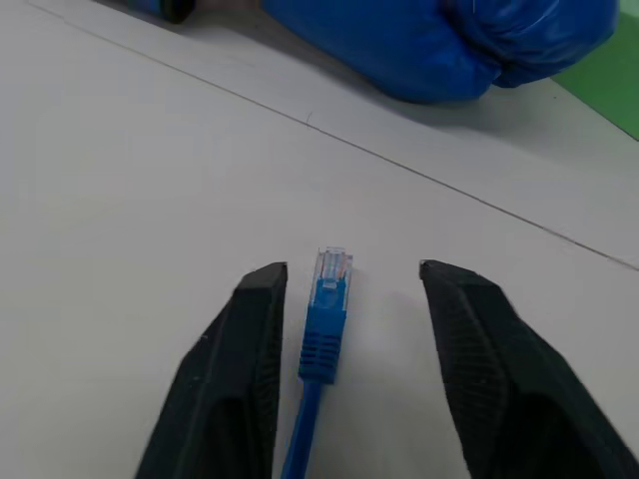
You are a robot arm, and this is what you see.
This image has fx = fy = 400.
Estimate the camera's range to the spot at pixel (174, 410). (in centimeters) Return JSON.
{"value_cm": 6.0}
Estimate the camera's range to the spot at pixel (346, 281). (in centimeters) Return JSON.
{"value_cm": 11.7}
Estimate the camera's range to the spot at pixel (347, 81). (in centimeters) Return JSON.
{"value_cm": 22.1}
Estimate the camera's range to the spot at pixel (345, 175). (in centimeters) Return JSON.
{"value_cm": 17.1}
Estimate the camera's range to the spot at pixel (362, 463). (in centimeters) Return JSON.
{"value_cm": 9.4}
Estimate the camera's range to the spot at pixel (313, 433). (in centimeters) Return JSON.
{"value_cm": 9.4}
